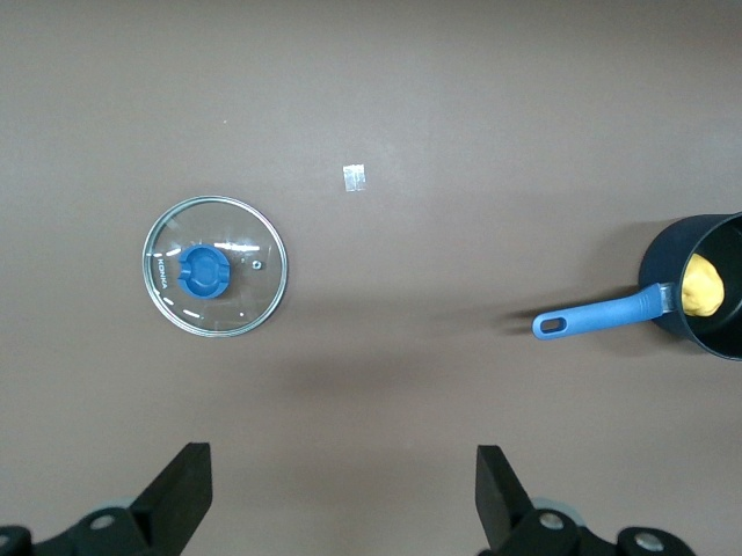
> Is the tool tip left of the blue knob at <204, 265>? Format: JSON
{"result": false}
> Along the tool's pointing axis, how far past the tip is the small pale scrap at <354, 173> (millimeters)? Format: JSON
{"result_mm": 392}
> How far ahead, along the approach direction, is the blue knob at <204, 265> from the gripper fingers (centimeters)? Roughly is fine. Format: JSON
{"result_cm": 34}
